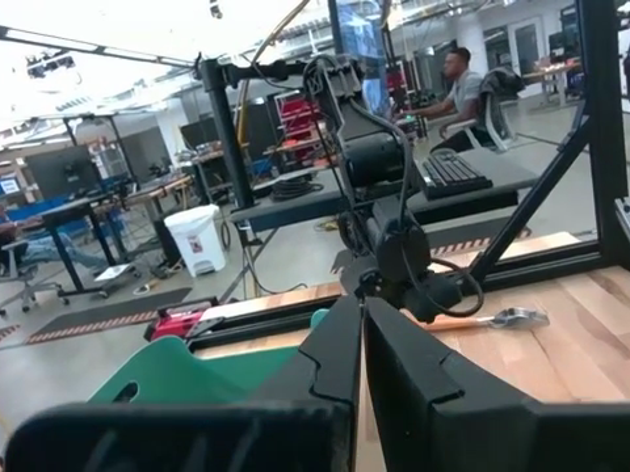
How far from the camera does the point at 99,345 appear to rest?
124.51 inches

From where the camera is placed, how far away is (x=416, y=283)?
1.539 feet

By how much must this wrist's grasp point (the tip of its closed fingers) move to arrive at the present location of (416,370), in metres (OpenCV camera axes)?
(0.004, 0.001, -0.042)

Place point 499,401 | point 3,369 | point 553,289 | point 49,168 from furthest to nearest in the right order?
1. point 49,168
2. point 3,369
3. point 553,289
4. point 499,401

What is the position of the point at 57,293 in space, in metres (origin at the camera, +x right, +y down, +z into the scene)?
(-2.768, 0.614, 4.575)

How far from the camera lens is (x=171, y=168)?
18.201ft

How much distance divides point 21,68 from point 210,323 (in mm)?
5676

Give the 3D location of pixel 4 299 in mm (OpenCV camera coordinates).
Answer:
(-3618, 743, 4964)

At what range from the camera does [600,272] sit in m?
0.64

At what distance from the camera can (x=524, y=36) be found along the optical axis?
16.441 ft

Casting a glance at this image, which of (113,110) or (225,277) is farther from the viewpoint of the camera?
(113,110)

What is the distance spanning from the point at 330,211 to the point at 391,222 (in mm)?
656

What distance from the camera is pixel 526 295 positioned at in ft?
2.10

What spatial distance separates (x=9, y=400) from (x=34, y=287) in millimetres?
2310

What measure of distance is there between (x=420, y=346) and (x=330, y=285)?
802mm

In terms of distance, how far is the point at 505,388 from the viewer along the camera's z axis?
0.201 ft

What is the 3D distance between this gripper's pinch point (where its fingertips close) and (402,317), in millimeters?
20

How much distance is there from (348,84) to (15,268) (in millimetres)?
5293

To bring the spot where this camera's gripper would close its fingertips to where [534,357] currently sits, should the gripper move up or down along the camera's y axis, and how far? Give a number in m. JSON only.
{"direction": "down", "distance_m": 0.126}

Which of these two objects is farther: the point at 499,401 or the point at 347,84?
the point at 347,84

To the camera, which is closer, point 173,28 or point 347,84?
point 347,84

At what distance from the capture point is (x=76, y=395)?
8.379ft

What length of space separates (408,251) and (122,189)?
16.043ft

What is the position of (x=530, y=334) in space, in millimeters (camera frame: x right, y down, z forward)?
(283, 130, 547)

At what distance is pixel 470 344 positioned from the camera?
56.3 centimetres

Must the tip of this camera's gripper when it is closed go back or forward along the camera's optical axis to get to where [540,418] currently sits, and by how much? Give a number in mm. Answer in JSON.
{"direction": "back", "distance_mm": 74}

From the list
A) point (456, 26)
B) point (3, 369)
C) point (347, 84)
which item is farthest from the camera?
point (456, 26)
